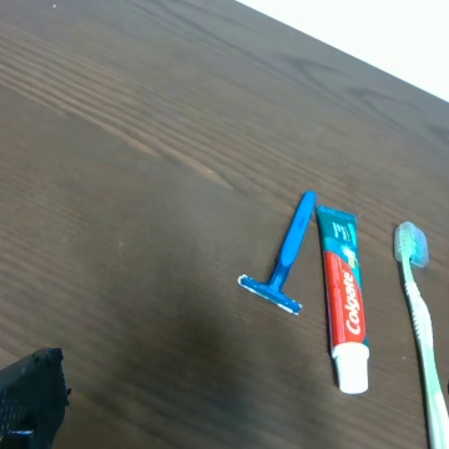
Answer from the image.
Quick one, camera's view: which side of the toothpaste tube is farther from the gripper, left or right? Right
If this photo were printed on thin paper and viewed from the back against a light, which side would the toothpaste tube be on, right or left? Left
